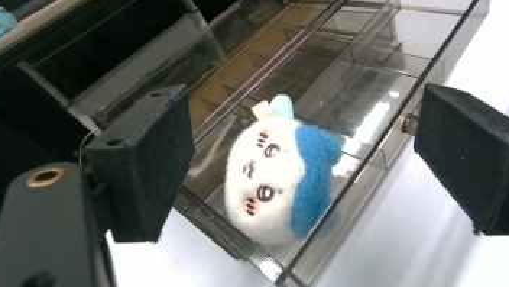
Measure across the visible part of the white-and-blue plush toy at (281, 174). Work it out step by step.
Physical span ≈ 6.2 cm
Edges: (236, 227), (321, 129)
Span in pixels = sqrt((321 - 236)^2 + (227 - 129)^2) = 130 px
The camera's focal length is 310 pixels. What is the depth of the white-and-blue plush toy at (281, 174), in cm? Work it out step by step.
Distance from the camera = focal length * physical span / span in pixels = 310 * 6.2 / 130 = 14.8 cm
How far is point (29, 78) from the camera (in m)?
1.19
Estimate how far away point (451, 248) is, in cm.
18.7
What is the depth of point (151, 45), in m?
1.53
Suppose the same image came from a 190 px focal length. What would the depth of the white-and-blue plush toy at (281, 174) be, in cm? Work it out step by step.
Distance from the camera = focal length * physical span / span in pixels = 190 * 6.2 / 130 = 9.1 cm
